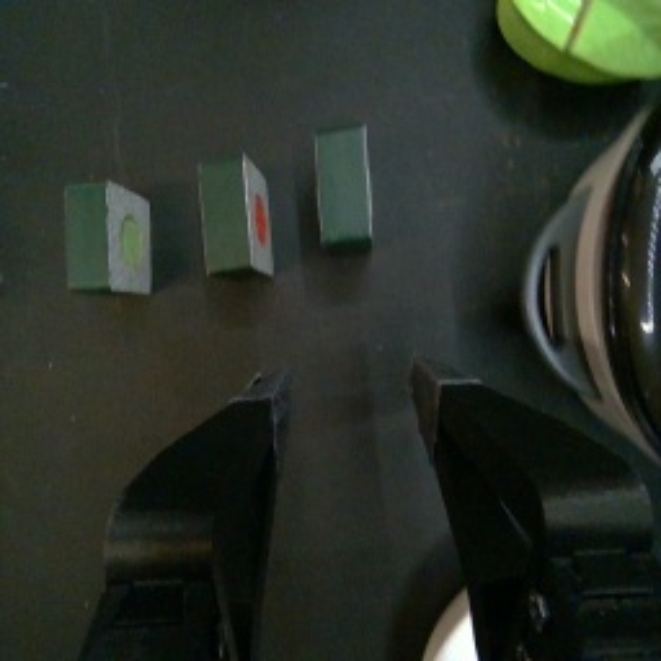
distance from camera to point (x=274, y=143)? It's roughly 205 millimeters from the lens.
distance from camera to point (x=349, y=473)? It's roughly 208 millimeters from the lens.
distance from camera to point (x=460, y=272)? It's roughly 198 millimeters from the lens.
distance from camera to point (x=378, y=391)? It's roughly 205 millimeters from the lens.
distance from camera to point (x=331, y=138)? It's roughly 171 millimeters from the lens.
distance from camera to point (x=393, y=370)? It's roughly 204 millimeters from the lens.
